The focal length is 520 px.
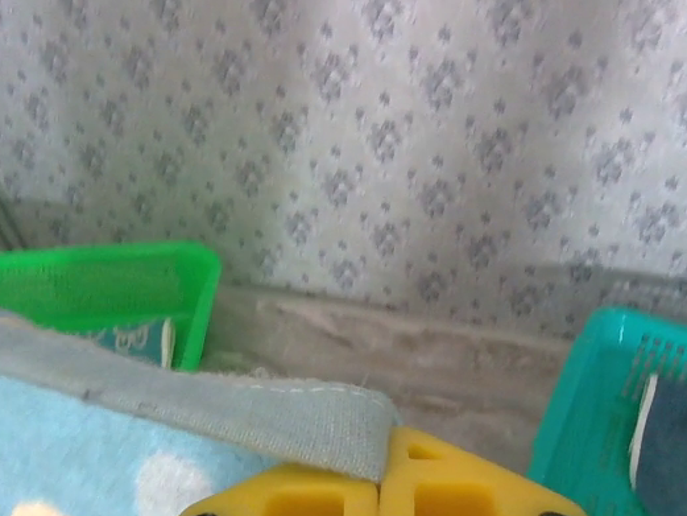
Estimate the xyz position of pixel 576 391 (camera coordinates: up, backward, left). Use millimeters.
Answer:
(-115, -431, -202)

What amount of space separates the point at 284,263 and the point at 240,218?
0.083 m

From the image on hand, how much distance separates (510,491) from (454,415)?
0.500 metres

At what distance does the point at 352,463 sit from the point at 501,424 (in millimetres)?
502

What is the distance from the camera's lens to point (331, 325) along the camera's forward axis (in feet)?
2.166

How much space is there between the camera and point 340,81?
0.533 meters

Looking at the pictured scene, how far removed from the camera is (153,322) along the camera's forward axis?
2.077 feet

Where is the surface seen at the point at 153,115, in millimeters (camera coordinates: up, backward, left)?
(171, -631, 228)

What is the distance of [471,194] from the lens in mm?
561

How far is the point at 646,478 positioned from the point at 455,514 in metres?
0.480

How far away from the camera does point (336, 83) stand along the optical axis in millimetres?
536

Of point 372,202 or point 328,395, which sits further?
point 372,202

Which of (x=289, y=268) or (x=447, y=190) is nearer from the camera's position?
(x=447, y=190)

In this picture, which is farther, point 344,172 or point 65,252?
point 65,252

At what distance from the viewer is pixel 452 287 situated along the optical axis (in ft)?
2.115

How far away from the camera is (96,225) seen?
0.779 metres

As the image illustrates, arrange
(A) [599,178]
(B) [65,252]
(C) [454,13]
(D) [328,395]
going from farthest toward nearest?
(B) [65,252] > (A) [599,178] > (C) [454,13] > (D) [328,395]

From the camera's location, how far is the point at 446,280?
2.106 feet

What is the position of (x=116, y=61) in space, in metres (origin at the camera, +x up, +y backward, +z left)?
(0.225, -0.602, 0.259)

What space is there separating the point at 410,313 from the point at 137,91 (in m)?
0.432

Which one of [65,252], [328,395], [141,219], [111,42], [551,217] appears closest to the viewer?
[328,395]

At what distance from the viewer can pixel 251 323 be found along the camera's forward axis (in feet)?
2.207

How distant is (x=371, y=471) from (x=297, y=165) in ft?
1.830
